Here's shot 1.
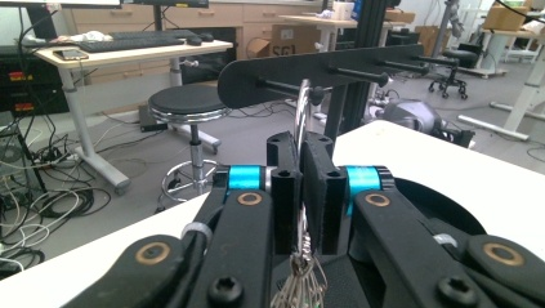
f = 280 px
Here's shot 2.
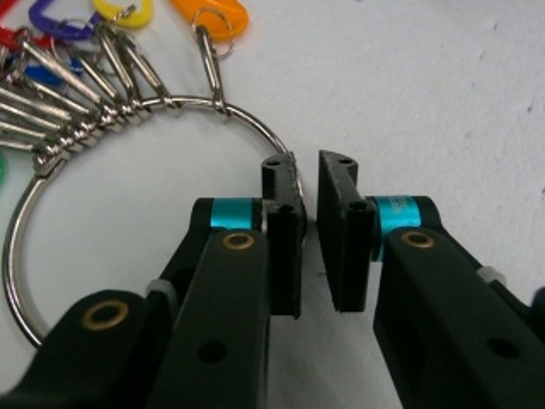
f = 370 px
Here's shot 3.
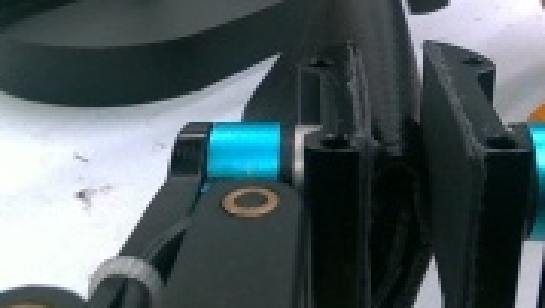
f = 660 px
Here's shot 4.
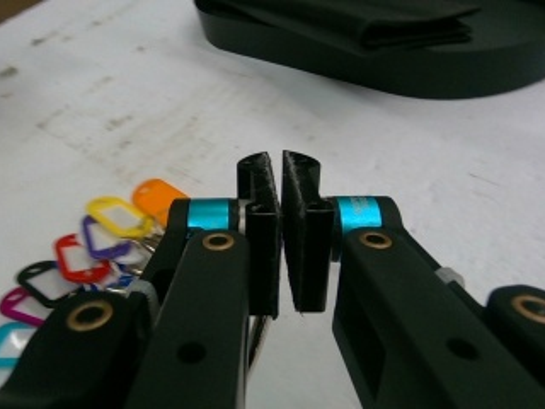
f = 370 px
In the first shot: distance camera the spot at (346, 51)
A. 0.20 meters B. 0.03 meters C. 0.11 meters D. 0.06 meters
A
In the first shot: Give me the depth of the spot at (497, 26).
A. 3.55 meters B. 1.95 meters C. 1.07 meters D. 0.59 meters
B
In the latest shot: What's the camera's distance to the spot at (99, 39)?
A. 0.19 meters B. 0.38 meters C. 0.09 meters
B
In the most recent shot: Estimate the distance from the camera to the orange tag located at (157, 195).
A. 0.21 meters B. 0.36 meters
A
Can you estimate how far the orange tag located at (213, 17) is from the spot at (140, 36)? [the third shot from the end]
0.03 meters
